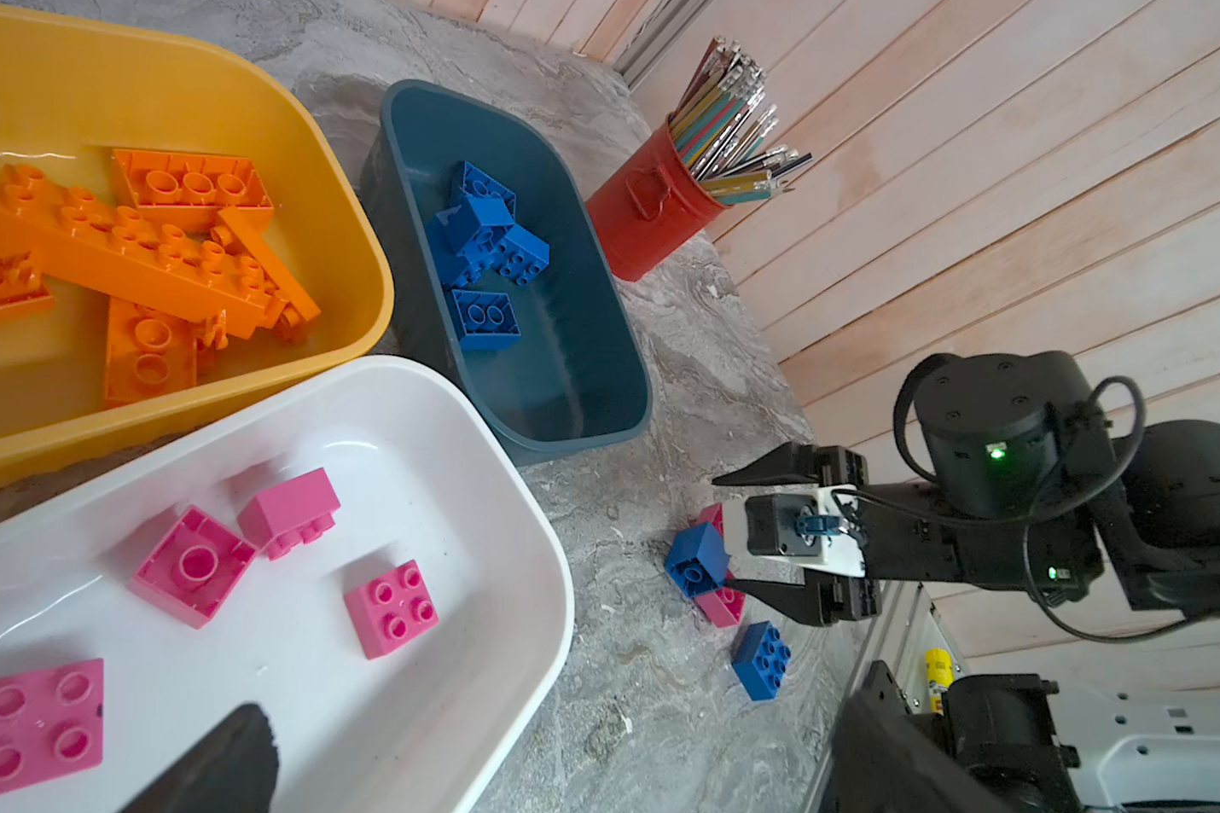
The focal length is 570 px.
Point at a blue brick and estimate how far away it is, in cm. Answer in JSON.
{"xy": [765, 653], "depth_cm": 44.5}
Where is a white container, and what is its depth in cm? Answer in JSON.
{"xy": [395, 732], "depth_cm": 26.6}
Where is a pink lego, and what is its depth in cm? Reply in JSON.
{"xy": [37, 714], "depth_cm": 18.4}
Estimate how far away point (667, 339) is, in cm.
58.3
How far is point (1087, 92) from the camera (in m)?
0.565
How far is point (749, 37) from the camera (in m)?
0.734
